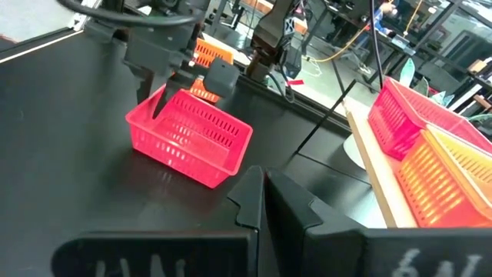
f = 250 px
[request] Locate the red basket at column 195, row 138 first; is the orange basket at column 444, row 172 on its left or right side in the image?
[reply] Right
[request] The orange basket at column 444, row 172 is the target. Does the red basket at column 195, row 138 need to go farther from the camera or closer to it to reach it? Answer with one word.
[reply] Closer
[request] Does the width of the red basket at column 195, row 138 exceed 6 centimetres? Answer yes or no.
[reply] Yes
